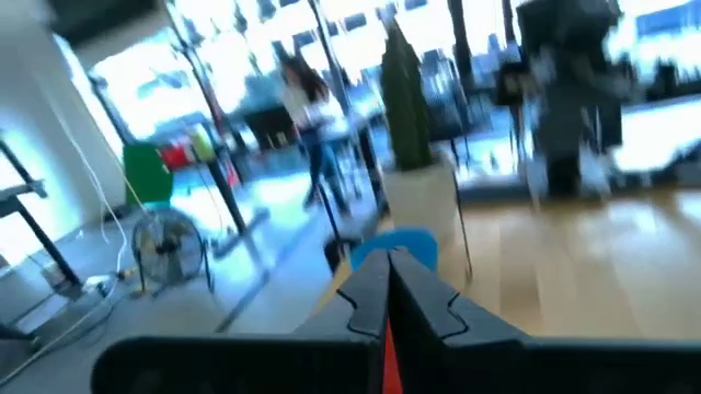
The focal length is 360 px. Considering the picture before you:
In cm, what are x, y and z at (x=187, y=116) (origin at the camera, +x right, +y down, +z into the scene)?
(-184.5, -93.5, 391.8)

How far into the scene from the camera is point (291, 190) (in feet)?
12.509

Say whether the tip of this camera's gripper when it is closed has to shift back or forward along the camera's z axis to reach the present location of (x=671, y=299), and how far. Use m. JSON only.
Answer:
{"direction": "forward", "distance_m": 0.303}

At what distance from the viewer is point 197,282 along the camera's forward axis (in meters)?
2.561

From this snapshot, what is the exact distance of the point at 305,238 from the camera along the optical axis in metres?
2.769

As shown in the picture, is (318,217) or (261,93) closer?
(318,217)

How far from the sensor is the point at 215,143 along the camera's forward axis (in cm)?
259.7

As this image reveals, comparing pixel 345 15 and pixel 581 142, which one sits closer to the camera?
pixel 581 142

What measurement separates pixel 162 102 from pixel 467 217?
4141 mm

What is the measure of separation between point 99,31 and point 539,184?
15.014 feet

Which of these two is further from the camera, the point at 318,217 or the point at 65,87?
the point at 65,87

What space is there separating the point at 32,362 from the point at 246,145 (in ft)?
6.231

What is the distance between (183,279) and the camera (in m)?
2.585

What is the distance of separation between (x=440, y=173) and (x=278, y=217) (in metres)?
2.843

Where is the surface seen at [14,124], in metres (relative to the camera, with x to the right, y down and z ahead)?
(-3.400, -0.766, 3.518)

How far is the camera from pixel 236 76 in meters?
3.711

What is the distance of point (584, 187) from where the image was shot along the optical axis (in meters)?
0.655

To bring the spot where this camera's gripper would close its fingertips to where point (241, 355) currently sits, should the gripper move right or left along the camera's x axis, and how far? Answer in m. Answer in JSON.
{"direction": "left", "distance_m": 0.021}

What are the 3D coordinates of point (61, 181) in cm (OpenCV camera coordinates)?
(-319.6, -21.3, 383.4)

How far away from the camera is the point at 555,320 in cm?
43.2

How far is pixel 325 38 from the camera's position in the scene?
10.794 ft

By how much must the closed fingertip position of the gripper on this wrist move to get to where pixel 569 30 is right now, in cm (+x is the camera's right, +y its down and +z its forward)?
(26.8, -24.0, 34.3)

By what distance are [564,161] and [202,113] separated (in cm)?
393.3

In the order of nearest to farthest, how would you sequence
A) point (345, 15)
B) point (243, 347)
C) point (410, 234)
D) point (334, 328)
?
point (243, 347)
point (334, 328)
point (410, 234)
point (345, 15)

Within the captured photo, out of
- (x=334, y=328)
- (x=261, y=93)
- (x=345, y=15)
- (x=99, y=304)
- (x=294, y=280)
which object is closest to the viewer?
(x=334, y=328)

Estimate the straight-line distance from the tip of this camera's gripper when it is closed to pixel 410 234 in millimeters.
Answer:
400

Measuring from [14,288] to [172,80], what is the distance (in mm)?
2390
